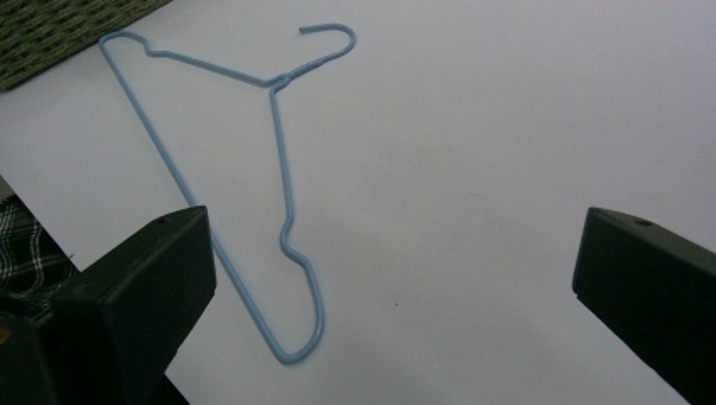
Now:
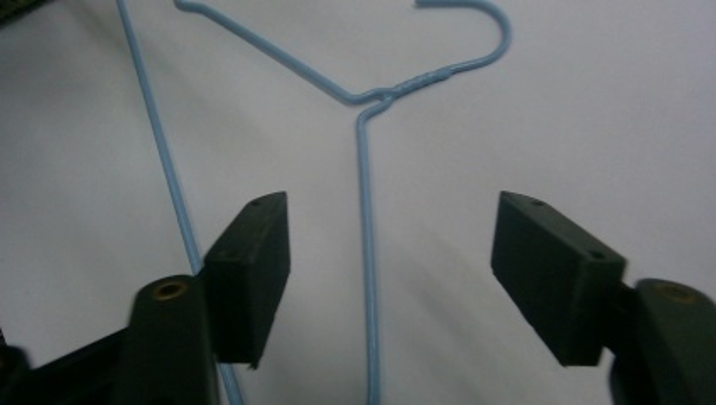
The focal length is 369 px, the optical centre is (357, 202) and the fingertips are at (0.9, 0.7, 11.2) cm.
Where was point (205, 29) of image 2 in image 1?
[171, 66]
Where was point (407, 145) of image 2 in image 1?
[301, 101]
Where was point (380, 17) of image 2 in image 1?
[278, 40]
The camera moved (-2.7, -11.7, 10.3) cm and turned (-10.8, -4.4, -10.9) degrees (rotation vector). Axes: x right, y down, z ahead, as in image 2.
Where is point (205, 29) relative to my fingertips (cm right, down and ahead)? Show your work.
In image 1: (171, 66)
Lens distortion: small
Corrected for the turn = (171, 66) rotated by (10.8, 4.4, 10.9) degrees = (226, -47)
Disparity in y = -47 − 29 = -76 px
Pixels from centre = -47 − 202 = -249 px
Depth = (focal length × move down − pixels from centre × move ahead) / disparity = (369 × (-11.7) − (-249) × 10.3) / (-76) = (-4317.3 − (-2564.7)) / (-76) = -1752.6 / (-76) = 23.1 cm
Right of the camera ≈ -9.7 cm
Down from the camera ≈ -11.0 cm
From the fingertips = (right, down, depth) − fingertips = (-9.7, -11.0, 23.1) − (0.9, 0.7, 11.2) = (-10.6, -11.7, 11.9) cm
If I closed now, would that point be between the fingertips? no
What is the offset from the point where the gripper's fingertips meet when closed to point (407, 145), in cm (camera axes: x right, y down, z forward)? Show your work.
In image 1: (301, 101)
Lens distortion: small
Corrected for the turn = (301, 101) rotated by (10.8, 4.4, 10.9) degrees = (355, 16)
Disparity in y = 16 − 145 = -129 px
Pixels from centre = 16 − 202 = -186 px
Depth = (focal length × move down − pixels from centre × move ahead) / disparity = (369 × (-11.7) − (-186) × 10.3) / (-129) = (-4317.3 − (-1915.8)) / (-129) = -2401.5 / (-129) = 18.6 cm
Right of the camera = (x − centre x) × depth / focal length = (407 − 357) × 18.6 / 369 = 2.5 cm
Down from the camera = (y − centre y) × depth / focal length = (145 − 202) × 18.6 / 369 = -2.9 cm
From the fingertips = (right, down, depth) − fingertips = (2.5, -2.9, 18.6) − (0.9, 0.7, 11.2) = (1.6, -3.6, 7.4) cm
If I closed now, would that point be between the fingertips? no
